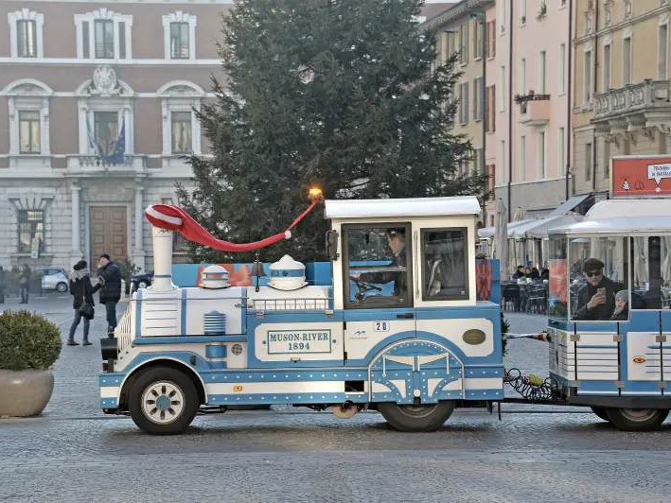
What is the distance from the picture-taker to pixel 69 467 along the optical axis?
37.7ft

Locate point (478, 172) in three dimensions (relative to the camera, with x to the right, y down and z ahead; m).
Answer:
(2.78, -1.54, 27.59)

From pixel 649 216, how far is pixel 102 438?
19.0 feet

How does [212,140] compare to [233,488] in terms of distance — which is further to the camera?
[212,140]

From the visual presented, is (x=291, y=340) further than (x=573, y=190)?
No

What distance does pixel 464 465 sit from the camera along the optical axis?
37.6ft

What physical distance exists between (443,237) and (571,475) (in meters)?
3.42

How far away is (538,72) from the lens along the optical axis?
2336 inches

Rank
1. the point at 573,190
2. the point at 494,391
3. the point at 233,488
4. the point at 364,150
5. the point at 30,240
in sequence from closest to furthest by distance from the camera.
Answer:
1. the point at 233,488
2. the point at 494,391
3. the point at 364,150
4. the point at 573,190
5. the point at 30,240

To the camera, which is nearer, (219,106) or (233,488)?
(233,488)

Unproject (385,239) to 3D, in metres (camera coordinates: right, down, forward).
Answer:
(0.49, -0.11, 13.72)

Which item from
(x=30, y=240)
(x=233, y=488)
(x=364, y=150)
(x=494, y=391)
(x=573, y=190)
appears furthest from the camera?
(x=30, y=240)

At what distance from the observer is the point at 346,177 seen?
26.2m

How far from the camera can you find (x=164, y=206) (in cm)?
1408

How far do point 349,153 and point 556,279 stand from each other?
37.7 ft

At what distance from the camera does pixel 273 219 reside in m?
25.7

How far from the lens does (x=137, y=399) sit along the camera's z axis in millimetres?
13420

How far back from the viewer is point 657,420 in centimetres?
1391

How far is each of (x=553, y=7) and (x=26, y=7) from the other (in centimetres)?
2891

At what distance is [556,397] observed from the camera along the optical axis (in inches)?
556

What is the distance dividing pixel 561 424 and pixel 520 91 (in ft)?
160

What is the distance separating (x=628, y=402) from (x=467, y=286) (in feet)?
6.26

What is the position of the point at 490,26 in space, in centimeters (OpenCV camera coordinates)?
(736, -1065, 6714)
